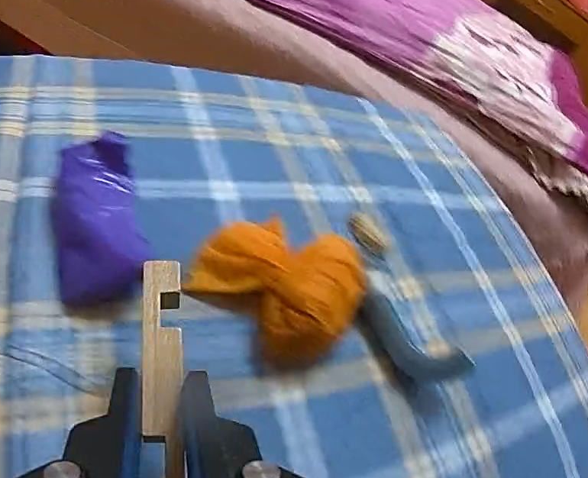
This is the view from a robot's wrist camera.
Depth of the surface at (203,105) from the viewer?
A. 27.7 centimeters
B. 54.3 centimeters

A

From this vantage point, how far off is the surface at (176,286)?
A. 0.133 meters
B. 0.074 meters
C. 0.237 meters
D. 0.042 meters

A

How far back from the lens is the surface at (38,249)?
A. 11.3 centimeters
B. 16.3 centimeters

B

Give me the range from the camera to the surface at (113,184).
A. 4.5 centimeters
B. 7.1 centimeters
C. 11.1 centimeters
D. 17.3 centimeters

D

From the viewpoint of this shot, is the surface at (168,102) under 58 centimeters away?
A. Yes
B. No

A

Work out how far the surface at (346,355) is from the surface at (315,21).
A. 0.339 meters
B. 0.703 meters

B

